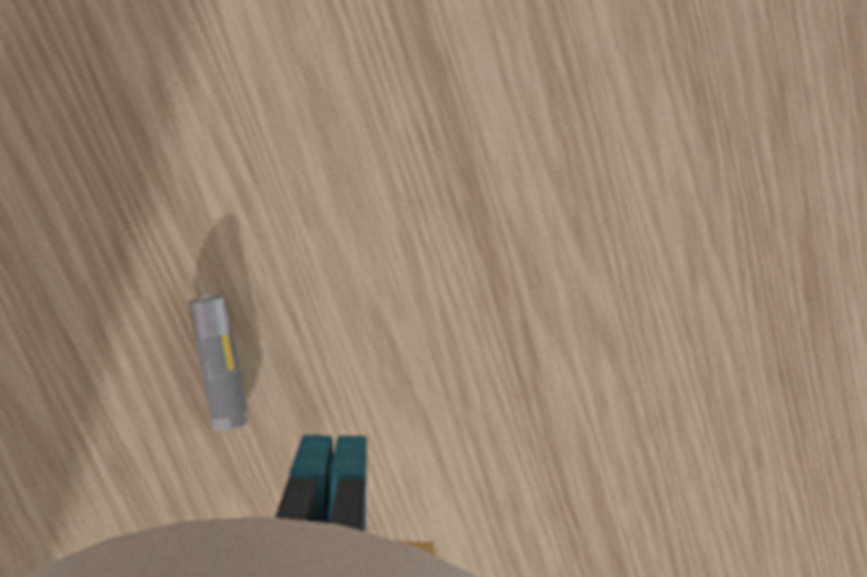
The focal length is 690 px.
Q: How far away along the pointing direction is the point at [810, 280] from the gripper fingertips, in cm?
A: 21.9
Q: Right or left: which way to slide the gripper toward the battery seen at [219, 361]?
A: left
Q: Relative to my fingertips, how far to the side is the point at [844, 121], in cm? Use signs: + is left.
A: -25.9
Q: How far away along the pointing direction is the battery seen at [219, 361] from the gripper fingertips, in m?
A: 0.095
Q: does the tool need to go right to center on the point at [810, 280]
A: yes
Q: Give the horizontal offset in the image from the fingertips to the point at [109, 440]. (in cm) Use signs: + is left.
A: 9.1
